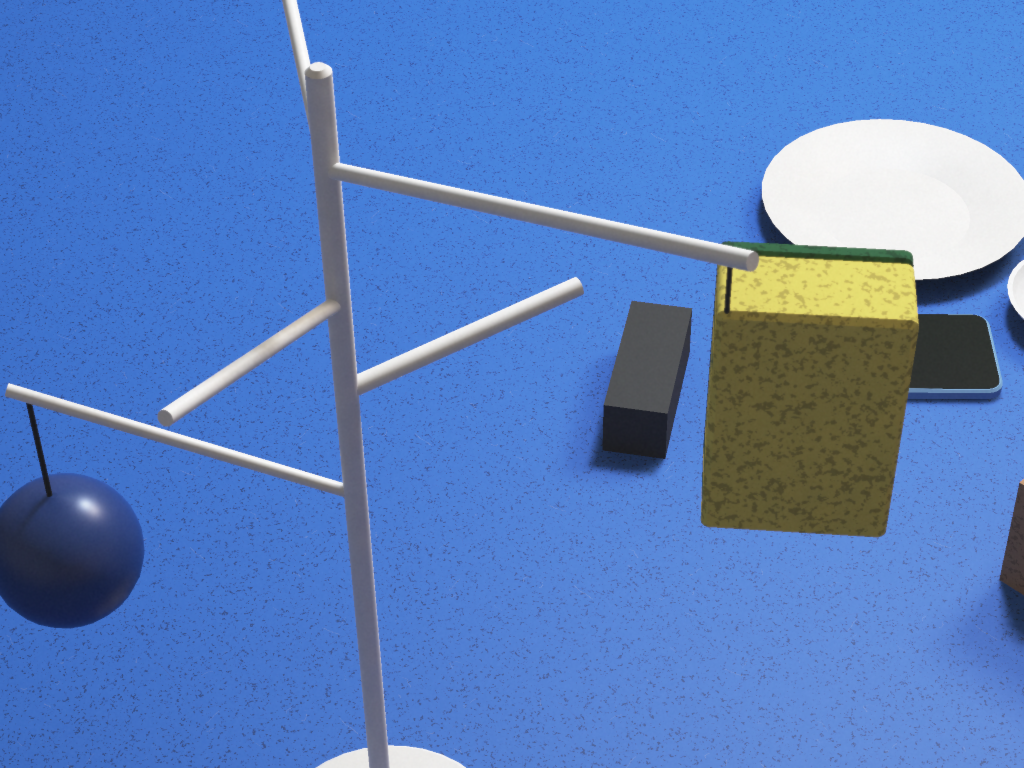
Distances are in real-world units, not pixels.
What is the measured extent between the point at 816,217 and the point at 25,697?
60.9 centimetres

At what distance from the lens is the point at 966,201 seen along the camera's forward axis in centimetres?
140.8

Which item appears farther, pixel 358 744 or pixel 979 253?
pixel 979 253

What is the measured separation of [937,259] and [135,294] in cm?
51.8

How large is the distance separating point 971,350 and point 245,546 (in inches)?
18.06

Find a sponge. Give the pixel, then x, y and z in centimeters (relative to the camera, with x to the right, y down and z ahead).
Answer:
[808, 389], at (9.3, 0.2, 65.6)

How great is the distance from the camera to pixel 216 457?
0.85 meters

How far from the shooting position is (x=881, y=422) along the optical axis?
2.174 ft

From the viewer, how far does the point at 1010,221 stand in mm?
1374

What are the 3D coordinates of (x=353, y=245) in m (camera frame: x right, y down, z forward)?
(-0.105, -0.092, 1.388)

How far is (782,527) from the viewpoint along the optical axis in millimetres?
698

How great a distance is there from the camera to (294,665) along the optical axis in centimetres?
111.7

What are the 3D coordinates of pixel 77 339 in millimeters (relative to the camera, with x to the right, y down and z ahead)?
(-273, -28, 1320)

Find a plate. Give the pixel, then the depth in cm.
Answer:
(898, 194), 141.5 cm

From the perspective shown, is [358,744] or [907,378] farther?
[358,744]

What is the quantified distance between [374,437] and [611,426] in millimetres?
142

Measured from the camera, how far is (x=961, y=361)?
128.1 cm

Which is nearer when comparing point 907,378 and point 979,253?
point 907,378

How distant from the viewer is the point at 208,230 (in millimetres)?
1402
